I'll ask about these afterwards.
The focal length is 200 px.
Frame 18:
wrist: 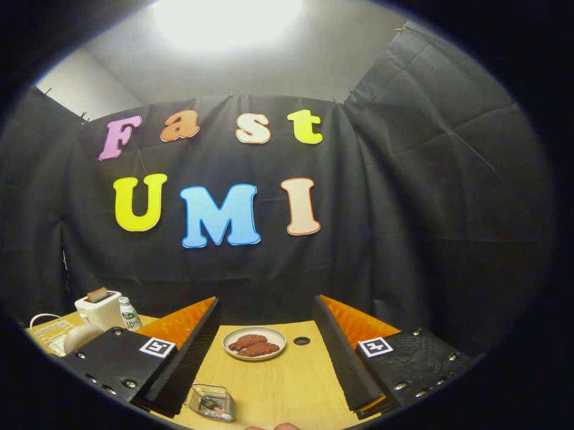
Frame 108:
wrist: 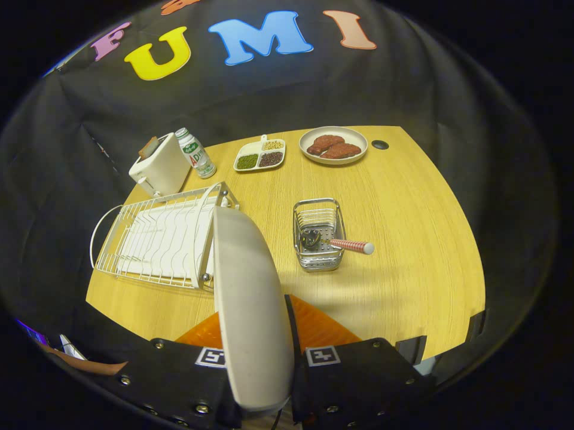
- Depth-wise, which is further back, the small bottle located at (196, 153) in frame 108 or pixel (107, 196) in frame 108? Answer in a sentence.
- Between pixel (107, 196) in frame 108 and the small bottle located at (196, 153) in frame 108, the one that lies farther from the camera is pixel (107, 196) in frame 108.
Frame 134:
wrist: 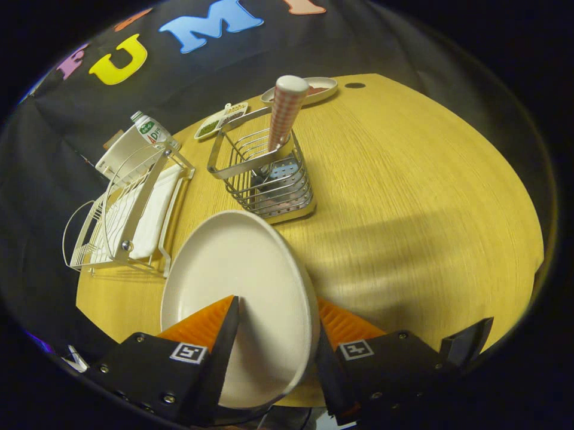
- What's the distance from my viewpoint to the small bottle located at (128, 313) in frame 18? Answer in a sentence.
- The camera depth at the small bottle located at (128, 313) in frame 18 is 0.367 metres.
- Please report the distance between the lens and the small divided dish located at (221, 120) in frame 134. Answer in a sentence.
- The small divided dish located at (221, 120) in frame 134 sits 0.452 metres from the camera.
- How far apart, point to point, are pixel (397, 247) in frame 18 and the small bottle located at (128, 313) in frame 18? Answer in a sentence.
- The Euclidean distance from pixel (397, 247) in frame 18 to the small bottle located at (128, 313) in frame 18 measures 1.037 metres.
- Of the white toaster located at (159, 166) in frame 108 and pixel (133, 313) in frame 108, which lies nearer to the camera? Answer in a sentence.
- When the white toaster located at (159, 166) in frame 108 and pixel (133, 313) in frame 108 are compared by distance to the camera, the closer is pixel (133, 313) in frame 108.
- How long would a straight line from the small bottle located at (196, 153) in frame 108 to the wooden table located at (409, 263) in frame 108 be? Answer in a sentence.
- A straight line from the small bottle located at (196, 153) in frame 108 to the wooden table located at (409, 263) in frame 108 would be 0.606 metres long.
